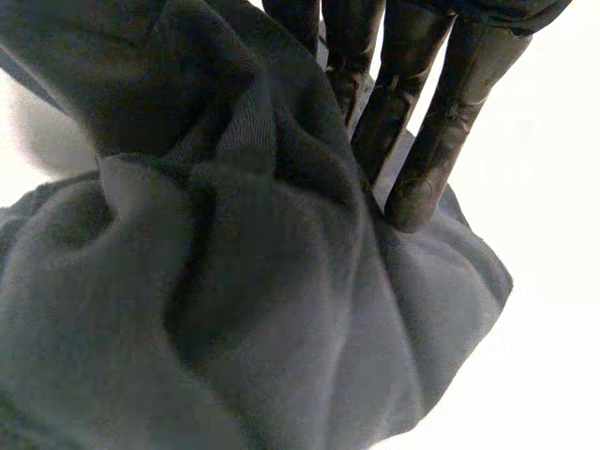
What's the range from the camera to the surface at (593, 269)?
48.1 centimetres.

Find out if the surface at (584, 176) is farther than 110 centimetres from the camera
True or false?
False.

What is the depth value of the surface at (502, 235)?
53.6 centimetres.

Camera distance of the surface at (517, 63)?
51.6 centimetres.

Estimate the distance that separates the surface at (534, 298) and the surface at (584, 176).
17.7 centimetres.

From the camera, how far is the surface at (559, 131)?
49.4 centimetres.

